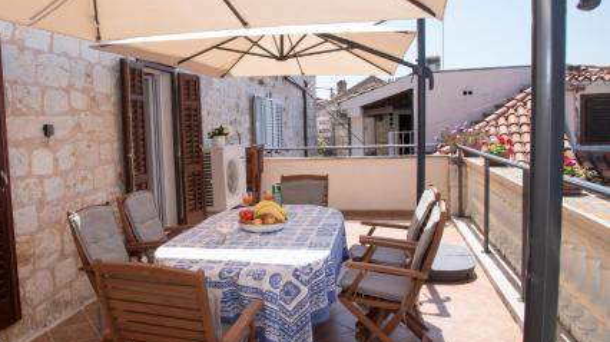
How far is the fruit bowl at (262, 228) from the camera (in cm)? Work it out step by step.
Endpoints: (239, 227), (285, 226)
Real size ≈ 31.0 cm
Apparent size = √((285 − 239)² + (227 − 226)²) = 46 px
Focal length ≈ 470 px
Distance = focal length × real size / apparent size = 470 × 31.0 / 46 = 316.7 cm
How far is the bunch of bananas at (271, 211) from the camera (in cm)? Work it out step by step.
Endpoints: (252, 211), (285, 211)
Real size ≈ 23.1 cm
Apparent size = 285 − 252 = 33 px
Distance = focal length × real size / apparent size = 470 × 23.1 / 33 = 329.0 cm
